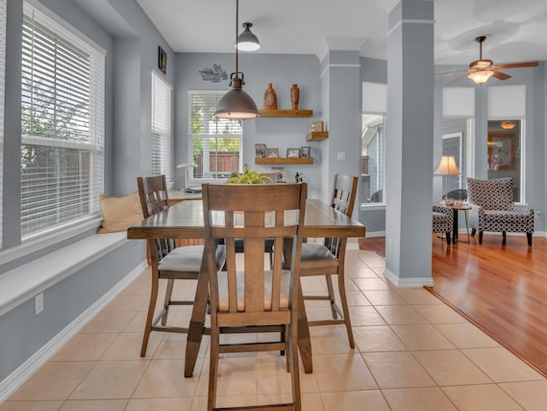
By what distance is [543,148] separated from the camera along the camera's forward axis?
20.3ft

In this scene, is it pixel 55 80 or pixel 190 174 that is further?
pixel 190 174

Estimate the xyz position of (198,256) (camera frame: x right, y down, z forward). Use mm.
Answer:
(-468, 318, 2401)

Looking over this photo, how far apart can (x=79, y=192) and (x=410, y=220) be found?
3.02 meters

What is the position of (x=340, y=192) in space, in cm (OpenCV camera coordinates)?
(51, -9, 288)

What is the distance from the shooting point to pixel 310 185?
19.1ft

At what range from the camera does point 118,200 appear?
3.70 metres

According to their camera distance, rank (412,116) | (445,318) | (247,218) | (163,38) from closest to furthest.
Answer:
(247,218), (445,318), (412,116), (163,38)

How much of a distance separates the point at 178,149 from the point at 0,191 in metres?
3.62

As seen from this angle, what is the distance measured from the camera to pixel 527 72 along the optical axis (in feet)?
20.3

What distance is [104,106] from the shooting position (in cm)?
374

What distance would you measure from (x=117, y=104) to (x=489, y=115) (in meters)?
5.79

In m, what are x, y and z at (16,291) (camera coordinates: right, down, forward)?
(-1.29, 0.43, 1.95)

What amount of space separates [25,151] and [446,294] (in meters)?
3.50

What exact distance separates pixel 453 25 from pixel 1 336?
524 cm

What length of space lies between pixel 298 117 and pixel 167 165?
203 cm

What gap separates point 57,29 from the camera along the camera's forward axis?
9.48ft

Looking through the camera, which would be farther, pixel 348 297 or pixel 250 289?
pixel 348 297

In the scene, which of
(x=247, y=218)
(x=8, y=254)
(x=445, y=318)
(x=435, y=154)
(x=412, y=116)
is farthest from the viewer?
(x=435, y=154)

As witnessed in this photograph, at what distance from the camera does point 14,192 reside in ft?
7.61

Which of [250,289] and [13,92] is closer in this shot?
[250,289]

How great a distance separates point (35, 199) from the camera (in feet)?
8.82

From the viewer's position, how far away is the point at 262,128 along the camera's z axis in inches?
225
